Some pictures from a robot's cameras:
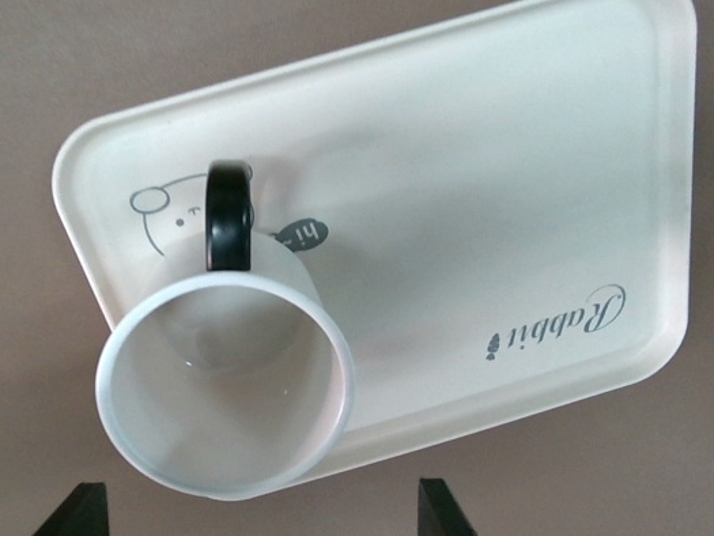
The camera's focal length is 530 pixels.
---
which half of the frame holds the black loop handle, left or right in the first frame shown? Left.
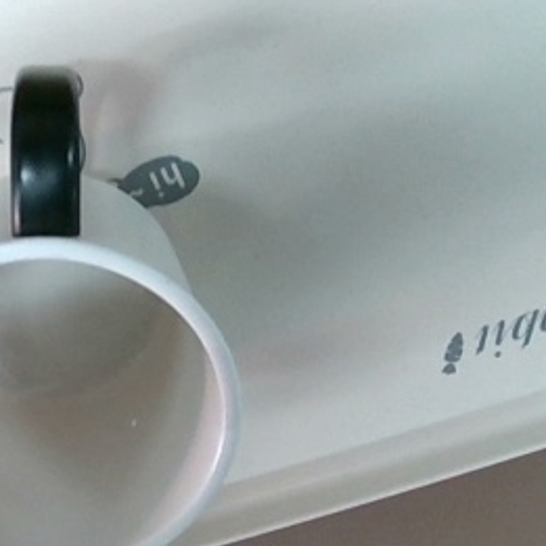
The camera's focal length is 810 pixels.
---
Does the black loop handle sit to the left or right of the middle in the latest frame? Left.
